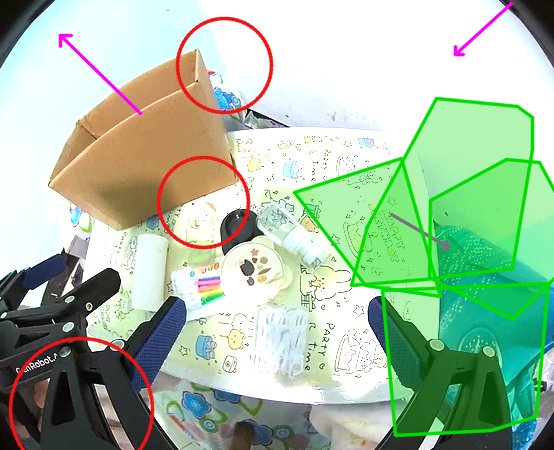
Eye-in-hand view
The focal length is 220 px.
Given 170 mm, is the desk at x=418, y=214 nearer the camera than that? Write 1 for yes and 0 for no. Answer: 0
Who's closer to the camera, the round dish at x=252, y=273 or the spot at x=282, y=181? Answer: round dish at x=252, y=273
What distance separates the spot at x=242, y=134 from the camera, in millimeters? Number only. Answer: 344
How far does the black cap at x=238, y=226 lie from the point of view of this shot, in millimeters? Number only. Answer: 271
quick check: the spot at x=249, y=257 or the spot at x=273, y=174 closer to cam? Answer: spot at x=249, y=257
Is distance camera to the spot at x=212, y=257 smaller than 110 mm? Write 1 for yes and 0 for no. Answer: 0
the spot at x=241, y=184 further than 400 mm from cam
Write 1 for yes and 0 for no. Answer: 0
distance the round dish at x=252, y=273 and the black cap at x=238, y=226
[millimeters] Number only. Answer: 64
